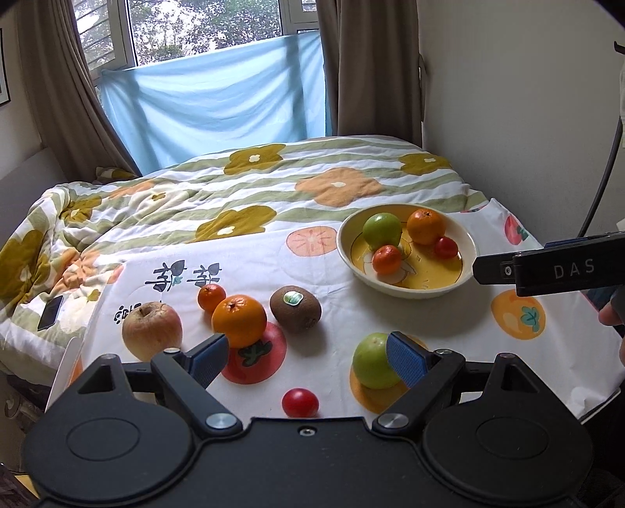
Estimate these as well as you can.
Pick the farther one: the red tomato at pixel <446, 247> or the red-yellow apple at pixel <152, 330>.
The red tomato.

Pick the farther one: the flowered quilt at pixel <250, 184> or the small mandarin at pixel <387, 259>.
The flowered quilt.

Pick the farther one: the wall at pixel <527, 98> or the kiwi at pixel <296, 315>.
The wall.

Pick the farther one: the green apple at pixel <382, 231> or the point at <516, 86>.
The point at <516, 86>.

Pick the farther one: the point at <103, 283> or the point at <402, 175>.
The point at <402, 175>.

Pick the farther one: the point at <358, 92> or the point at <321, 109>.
The point at <321, 109>.

